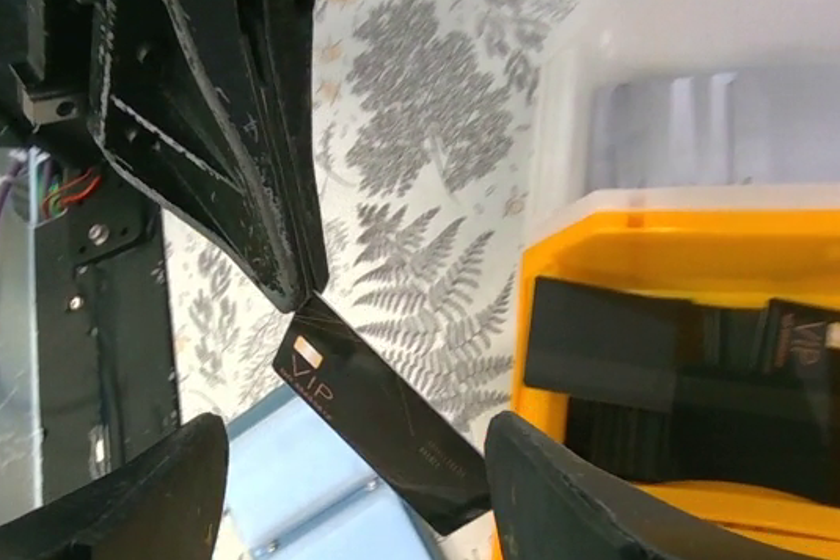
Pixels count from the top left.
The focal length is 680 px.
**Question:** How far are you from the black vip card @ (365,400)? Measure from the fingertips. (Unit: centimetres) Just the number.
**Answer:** 5.5

